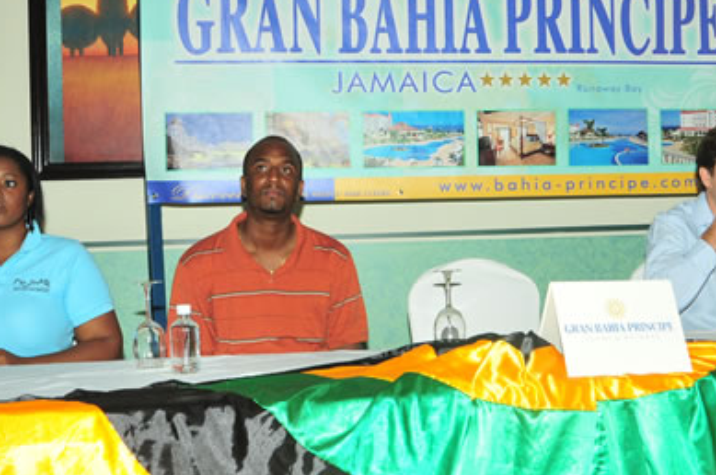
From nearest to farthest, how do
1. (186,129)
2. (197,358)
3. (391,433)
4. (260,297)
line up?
(391,433)
(197,358)
(260,297)
(186,129)

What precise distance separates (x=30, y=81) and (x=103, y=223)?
651 mm

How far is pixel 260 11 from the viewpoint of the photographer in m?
4.11

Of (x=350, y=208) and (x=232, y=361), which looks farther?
(x=350, y=208)

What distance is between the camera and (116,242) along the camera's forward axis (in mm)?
4268

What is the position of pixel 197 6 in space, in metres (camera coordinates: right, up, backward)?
(-0.65, 0.94, -4.07)

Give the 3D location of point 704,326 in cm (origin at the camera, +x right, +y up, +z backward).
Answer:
(106, -28, -293)

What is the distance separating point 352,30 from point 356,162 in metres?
0.56

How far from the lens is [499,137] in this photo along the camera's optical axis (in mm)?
4208

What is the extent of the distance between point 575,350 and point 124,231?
2.80 m

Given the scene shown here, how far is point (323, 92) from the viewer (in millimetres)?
4167

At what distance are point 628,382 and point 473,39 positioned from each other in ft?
8.56

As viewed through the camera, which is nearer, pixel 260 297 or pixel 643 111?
pixel 260 297

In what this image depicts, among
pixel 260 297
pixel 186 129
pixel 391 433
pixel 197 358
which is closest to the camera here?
pixel 391 433

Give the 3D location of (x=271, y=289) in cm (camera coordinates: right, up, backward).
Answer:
(-27, -16, -315)

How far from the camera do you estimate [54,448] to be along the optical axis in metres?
1.78

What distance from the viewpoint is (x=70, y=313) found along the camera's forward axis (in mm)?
3102

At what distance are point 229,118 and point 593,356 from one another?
2578 mm

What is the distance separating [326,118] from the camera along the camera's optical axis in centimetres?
418

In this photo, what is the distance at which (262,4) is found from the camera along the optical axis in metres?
4.11

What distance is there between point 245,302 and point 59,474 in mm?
1398

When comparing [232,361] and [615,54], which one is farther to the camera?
[615,54]

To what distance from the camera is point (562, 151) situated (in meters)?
4.22
